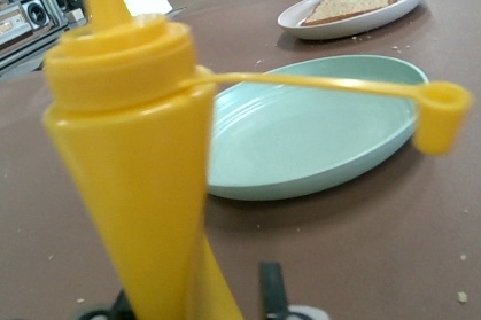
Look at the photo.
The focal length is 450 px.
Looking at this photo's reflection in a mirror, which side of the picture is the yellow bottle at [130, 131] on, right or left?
Right.
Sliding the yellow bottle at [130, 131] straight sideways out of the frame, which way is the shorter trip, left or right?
Left.
